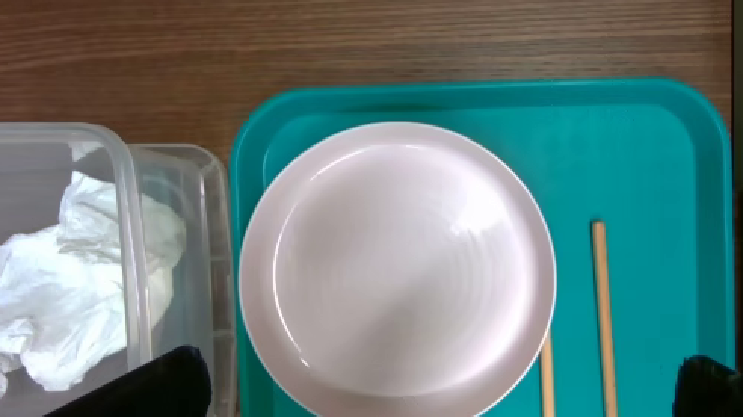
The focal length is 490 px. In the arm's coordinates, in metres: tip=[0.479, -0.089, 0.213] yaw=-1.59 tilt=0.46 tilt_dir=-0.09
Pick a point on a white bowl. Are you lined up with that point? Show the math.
White bowl: pixel (397, 275)
Spot straight below the gripper: (430, 254)
Error right in the image ≈ -0.020 m
Error up in the image ≈ -0.013 m
Image right, in the arm's axes = (cos(yaw), sin(yaw)) = (cos(-1.59), sin(-1.59)) = (-0.019, -1.000)
Image up, in the arm's axes = (-sin(yaw), cos(yaw)) = (1.000, -0.019)
Move = error right × image right + error up × image up = -0.020 × (-0.019, -1.000) + (-0.013) × (1.000, -0.019) = (-0.013, 0.020) m
New position = tip + move = (0.479, -0.089) + (-0.013, 0.020) = (0.466, -0.069) m
Length of the move = √((-0.013)² + 0.020²) = 0.024 m
Lined up (within 0.02 m)? 0.024 ≥ 0.02, so no
